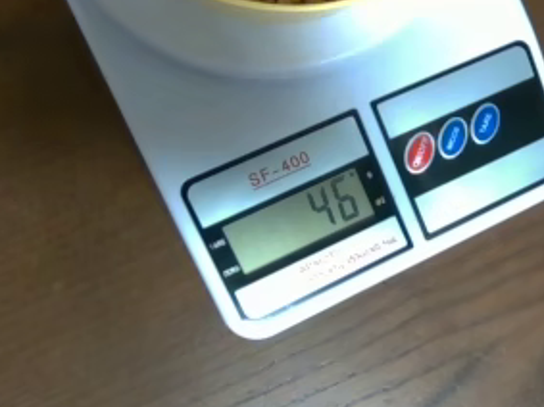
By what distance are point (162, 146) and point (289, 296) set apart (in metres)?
0.067

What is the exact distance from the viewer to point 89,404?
0.766 feet

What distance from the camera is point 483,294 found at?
24.5 cm

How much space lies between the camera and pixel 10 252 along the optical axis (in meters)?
0.236

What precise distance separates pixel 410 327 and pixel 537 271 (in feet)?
0.197

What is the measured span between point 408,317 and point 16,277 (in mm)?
143

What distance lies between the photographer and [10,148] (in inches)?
9.42

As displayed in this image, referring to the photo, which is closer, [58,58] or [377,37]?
[377,37]

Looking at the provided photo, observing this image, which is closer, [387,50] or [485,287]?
[387,50]

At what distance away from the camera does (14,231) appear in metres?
0.237

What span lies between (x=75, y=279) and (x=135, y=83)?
0.073 metres

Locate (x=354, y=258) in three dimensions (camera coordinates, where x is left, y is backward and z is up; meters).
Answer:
(-0.031, -0.226, -0.020)

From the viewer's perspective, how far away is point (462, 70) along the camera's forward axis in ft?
0.749

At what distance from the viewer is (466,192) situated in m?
0.230

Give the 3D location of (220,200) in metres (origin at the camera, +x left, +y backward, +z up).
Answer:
(0.017, -0.220, 0.001)

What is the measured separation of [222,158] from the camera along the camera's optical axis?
0.722 ft

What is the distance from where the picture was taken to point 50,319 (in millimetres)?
235

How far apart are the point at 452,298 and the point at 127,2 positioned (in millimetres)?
158

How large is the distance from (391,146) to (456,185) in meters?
0.030

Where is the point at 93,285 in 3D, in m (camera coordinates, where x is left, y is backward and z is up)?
(0.062, -0.237, -0.030)

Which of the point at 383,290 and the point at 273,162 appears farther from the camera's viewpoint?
the point at 383,290
